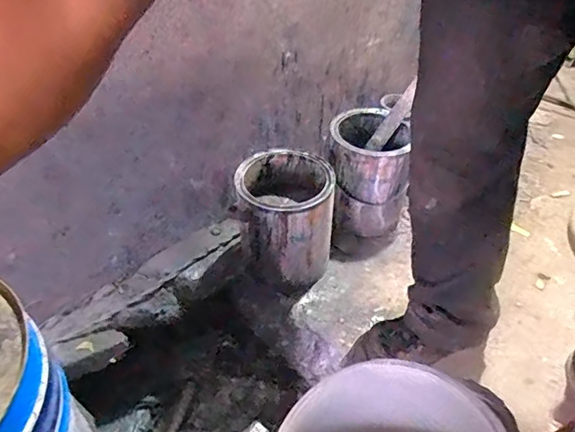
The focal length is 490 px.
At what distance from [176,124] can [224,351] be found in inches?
19.81

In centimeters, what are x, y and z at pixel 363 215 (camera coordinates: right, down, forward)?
(15.3, -0.1, 99.3)

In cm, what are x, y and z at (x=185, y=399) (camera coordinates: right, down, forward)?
(-21.0, 37.8, 101.9)

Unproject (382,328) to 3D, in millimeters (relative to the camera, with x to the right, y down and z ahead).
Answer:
(152, 180, 790)

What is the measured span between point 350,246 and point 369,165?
17.8cm

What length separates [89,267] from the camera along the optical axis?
863 millimetres

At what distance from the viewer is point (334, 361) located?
0.81 metres

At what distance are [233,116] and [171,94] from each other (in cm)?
14.6

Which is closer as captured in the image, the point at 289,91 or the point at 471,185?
the point at 471,185

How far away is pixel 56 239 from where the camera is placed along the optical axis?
2.567ft

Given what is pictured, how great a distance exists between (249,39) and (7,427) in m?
0.66

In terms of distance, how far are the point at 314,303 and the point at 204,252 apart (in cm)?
26.1

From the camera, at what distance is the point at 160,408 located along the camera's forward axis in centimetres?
102.0

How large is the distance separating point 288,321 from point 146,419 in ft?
1.25

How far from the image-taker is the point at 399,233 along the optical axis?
3.353 ft

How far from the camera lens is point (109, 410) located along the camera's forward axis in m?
1.03

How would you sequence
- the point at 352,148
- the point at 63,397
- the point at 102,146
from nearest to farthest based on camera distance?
the point at 63,397
the point at 102,146
the point at 352,148

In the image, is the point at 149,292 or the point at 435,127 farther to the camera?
the point at 149,292

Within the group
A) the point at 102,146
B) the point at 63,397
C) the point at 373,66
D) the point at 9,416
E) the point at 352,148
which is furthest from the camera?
the point at 373,66

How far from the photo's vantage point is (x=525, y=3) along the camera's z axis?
0.46m

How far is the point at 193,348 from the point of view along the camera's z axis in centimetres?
107.1

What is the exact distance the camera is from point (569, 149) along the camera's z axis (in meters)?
1.31

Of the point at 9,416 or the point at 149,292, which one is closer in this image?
the point at 9,416
